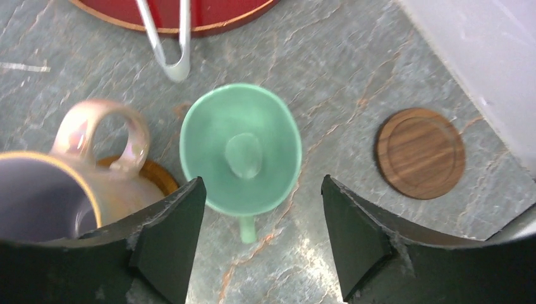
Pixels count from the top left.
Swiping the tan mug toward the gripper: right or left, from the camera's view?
right
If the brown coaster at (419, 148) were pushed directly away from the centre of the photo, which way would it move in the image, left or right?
right
